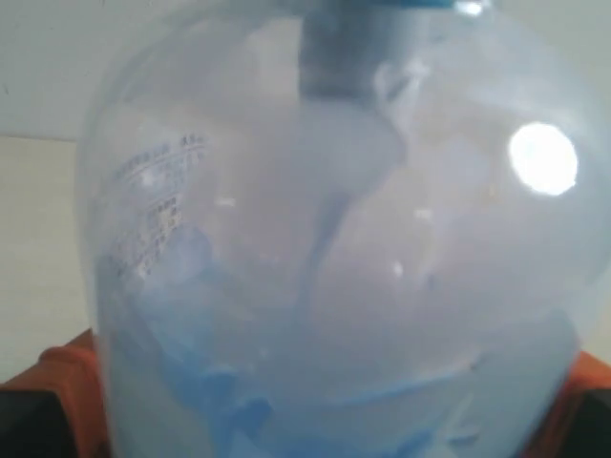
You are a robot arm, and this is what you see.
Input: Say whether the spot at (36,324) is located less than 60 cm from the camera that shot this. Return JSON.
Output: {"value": true}
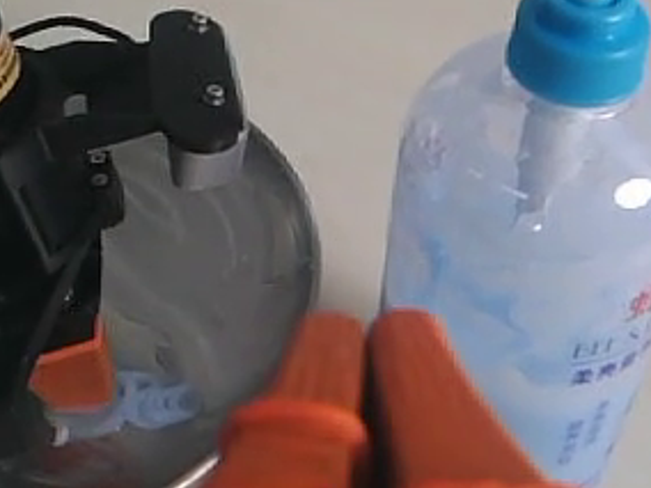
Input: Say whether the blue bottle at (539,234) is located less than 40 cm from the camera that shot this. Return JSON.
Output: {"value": true}
